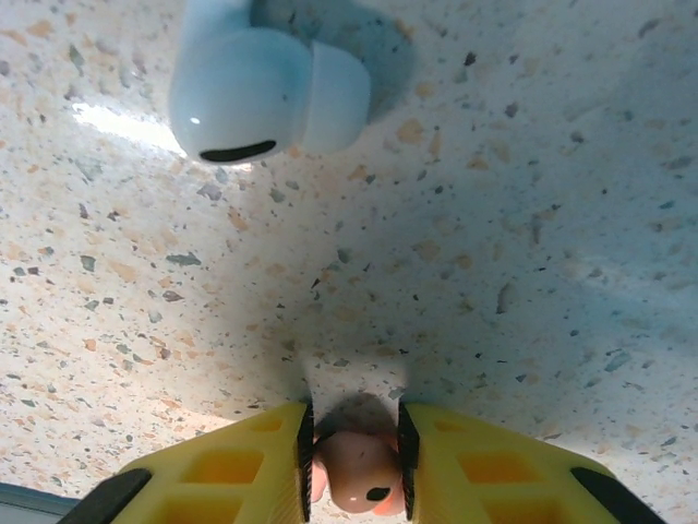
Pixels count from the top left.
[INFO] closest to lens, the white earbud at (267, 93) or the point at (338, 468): The white earbud at (267, 93).
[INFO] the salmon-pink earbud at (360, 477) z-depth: 8.4 cm.
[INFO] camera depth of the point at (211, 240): 6.9 cm.
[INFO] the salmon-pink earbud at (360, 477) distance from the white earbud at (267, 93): 7.3 cm.
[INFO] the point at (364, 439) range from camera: 8.9 cm.
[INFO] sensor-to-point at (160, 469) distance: 6.3 cm.
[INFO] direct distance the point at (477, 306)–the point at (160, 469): 5.6 cm.
